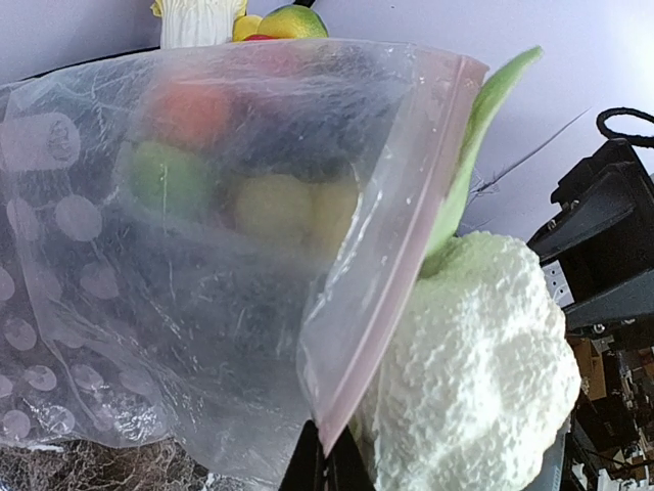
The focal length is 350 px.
the spot at x=556, y=320 or the spot at x=394, y=18 in front - The spot at x=556, y=320
the spot at x=598, y=218 or the spot at x=349, y=21 in front - The spot at x=598, y=218
the spot at x=325, y=473 or the spot at x=606, y=302 in front - The spot at x=325, y=473
